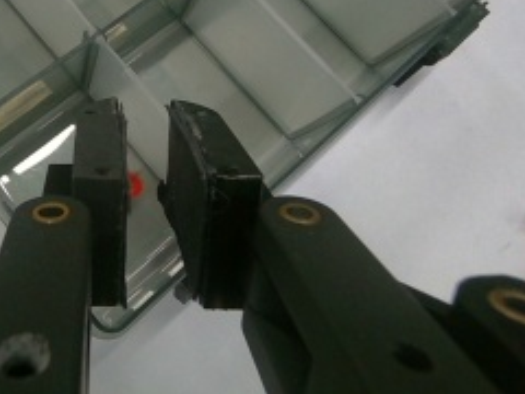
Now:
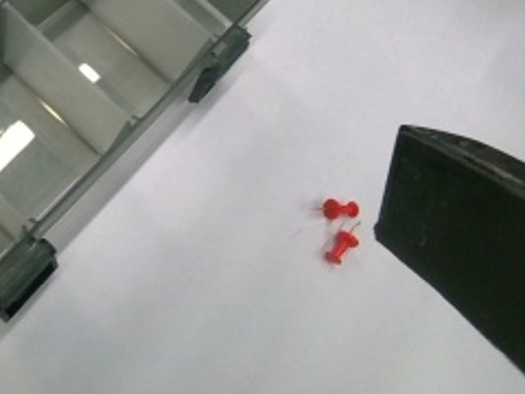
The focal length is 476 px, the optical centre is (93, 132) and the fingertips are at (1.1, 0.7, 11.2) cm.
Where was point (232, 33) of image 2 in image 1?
[469, 8]
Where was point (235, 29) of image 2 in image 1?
[472, 4]
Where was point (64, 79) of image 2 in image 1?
[270, 45]
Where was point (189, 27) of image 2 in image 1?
out of view
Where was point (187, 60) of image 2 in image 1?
[400, 35]
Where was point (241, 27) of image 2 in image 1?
[478, 2]
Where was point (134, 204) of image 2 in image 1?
[320, 192]
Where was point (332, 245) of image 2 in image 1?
out of view
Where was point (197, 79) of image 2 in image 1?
[419, 59]
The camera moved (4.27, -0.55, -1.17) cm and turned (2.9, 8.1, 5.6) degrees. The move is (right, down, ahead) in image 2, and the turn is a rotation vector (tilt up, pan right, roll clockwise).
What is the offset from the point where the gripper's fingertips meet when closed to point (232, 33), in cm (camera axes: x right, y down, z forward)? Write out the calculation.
In image 1: (469, 8)
Lens distortion: small
Corrected for the turn = (469, 8) rotated by (-2.9, -8.1, -5.6) degrees = (356, 14)
Disparity in x = 356 − 232 = 124 px
Pixels from centre = 356 − 93 = 263 px
Depth = (focal length × move right − pixels from centre × move ahead) ÷ disparity = (476 × 4.27 − 263 × (-1.17)) ÷ 124 = (2032.52 − (-307.71)) ÷ 124 = 2340.23 ÷ 124 = 18.9 cm
Right of the camera = (x − centre x) × depth ÷ focal length = (232 − 93) × 18.9 ÷ 476 = 5.5 cm
Down from the camera = (y − centre y) × depth ÷ focal length = (33 − 132) × 18.9 ÷ 476 = -3.9 cm
Offset = (right, down, depth) − fingertips = (5.5, -3.9, 18.9) − (1.1, 0.7, 11.2) = (4.4, -4.6, 7.7) cm
Between the fingers? no
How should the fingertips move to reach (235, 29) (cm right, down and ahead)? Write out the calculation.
In image 1: (472, 4)
Lens distortion: small
Corrected for the turn = (472, 4) rotated by (-2.9, -8.1, -5.6) degrees = (358, 10)
Disparity in x = 358 − 235 = 123 px
Pixels from centre = 358 − 93 = 265 px
Depth = (focal length × move right − pixels from centre × move ahead) ÷ disparity = (476 × 4.27 − 265 × (-1.17)) ÷ 123 = (2032.52 − (-310.05)) ÷ 123 = 2342.57 ÷ 123 = 19.0 cm
Right of the camera = (x − centre x) × depth ÷ focal length = (235 − 93) × 19.0 ÷ 476 = 5.7 cm
Down from the camera = (y − centre y) × depth ÷ focal length = (29 − 132) × 19.0 ÷ 476 = -4.1 cm
Offset = (right, down, depth) − fingertips = (5.7, -4.1, 19.0) − (1.1, 0.7, 11.2) = (4.6, -4.8, 7.8) cm
Between the fingers? no
